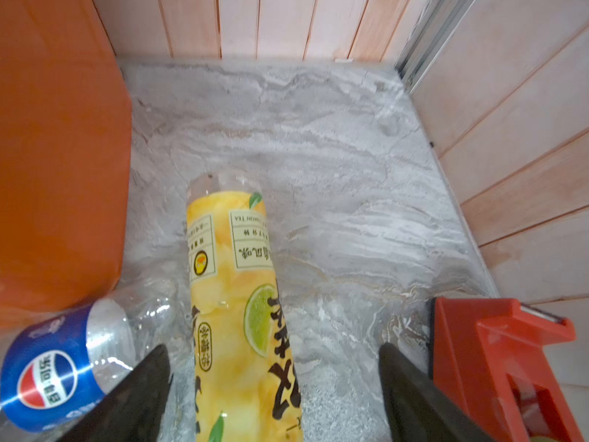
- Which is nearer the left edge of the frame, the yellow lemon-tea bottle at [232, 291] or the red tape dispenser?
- The yellow lemon-tea bottle
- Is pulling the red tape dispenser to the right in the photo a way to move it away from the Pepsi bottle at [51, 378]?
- Yes
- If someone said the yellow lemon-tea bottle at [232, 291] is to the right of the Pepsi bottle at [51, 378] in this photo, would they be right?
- Yes
